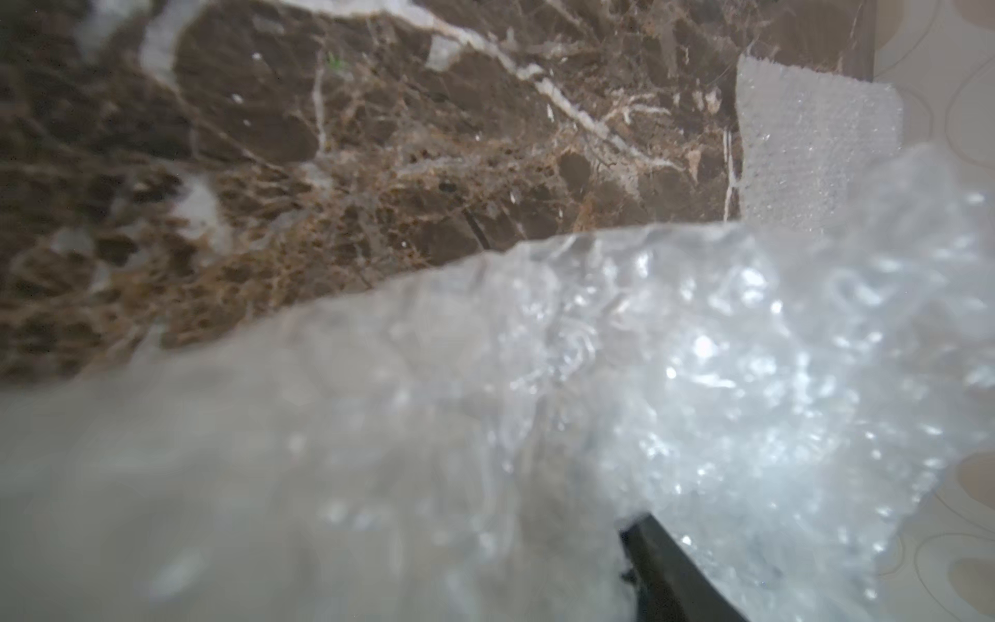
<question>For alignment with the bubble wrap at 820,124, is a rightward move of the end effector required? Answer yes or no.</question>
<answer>yes</answer>
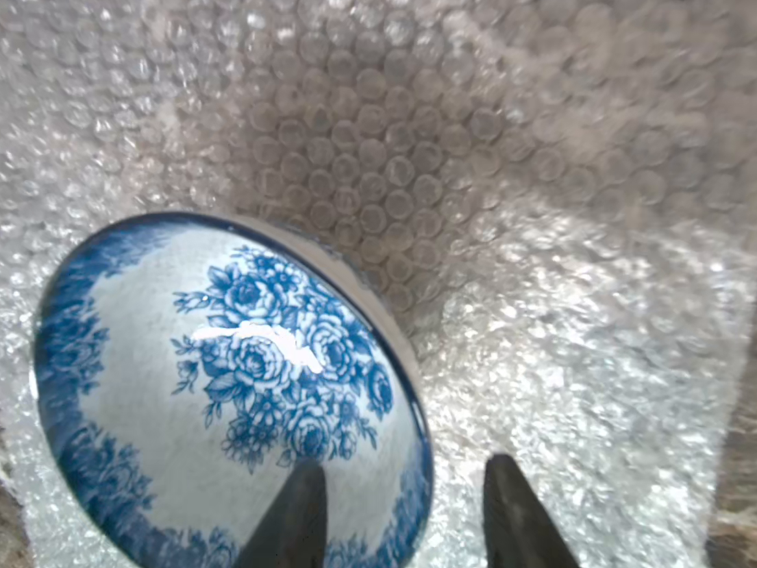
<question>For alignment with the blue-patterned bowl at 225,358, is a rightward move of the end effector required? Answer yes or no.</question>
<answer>no</answer>
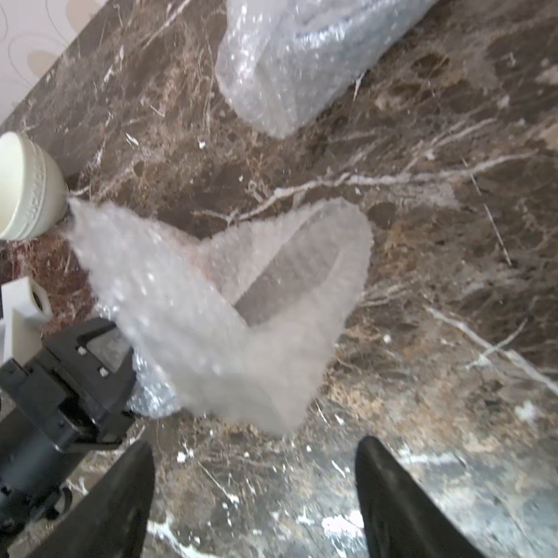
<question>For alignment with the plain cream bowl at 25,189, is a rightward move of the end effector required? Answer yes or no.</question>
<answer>no</answer>
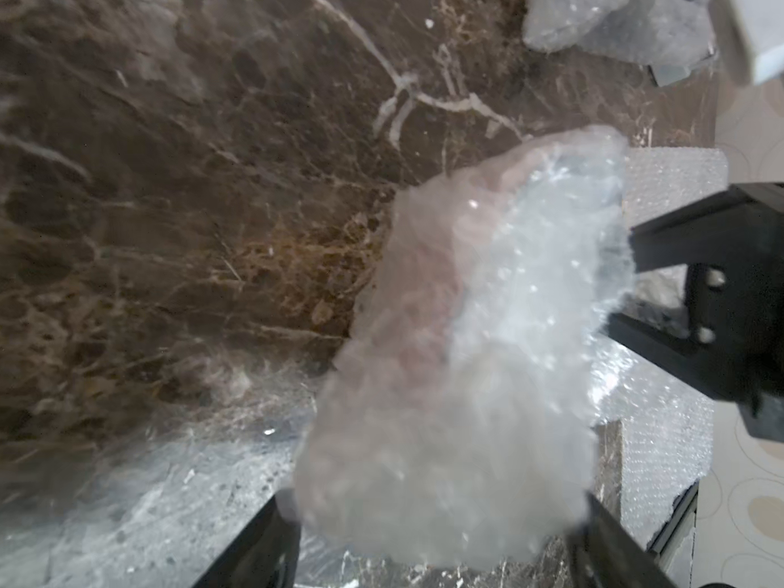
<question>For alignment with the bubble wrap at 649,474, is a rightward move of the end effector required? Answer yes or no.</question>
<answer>yes</answer>
